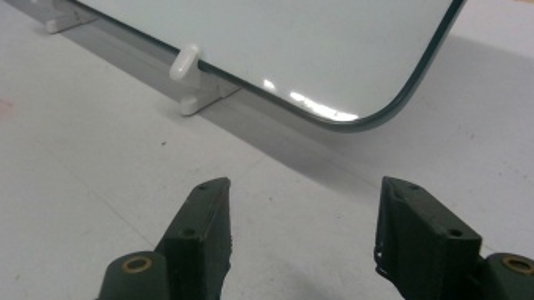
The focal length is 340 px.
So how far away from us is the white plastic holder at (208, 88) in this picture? Maybe 20.5 cm.
